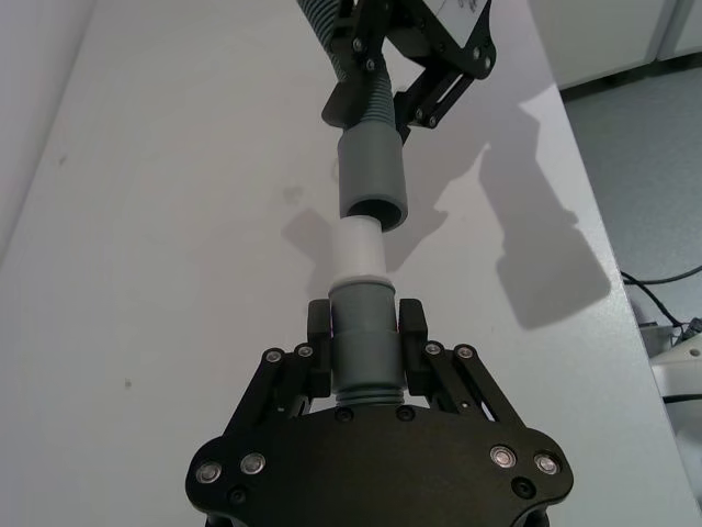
<question>From the camera, how far is the spigot seen at column 359, row 248?</question>
<answer>About 175 millimetres.</answer>
<question>If I'm looking through this camera, how far away is the spot at pixel column 314, row 249?</question>
<answer>The camera is 314 millimetres from the spot at pixel column 314, row 249.</answer>
<question>How far into the scene is the spot at pixel column 576, row 502, counting from the camera?</question>
<answer>213 millimetres.</answer>
<question>Give me the range from the camera to the spot at pixel column 153, row 318.</question>
<answer>Roughly 323 millimetres.</answer>
<question>In three-dimensional space, how far apart are the spot at pixel column 314, row 249 and the spot at pixel column 518, row 360?</question>
<answer>Somewhere around 154 millimetres.</answer>
<question>Pick the farther one: the spot at pixel column 518, row 360 or the spot at pixel column 257, row 453.</question>
<answer>The spot at pixel column 518, row 360 is the more distant one.</answer>
<question>how far the spigot seen at column 359, row 248 from the spot at pixel column 574, row 237</question>
<answer>Just about 172 millimetres.</answer>
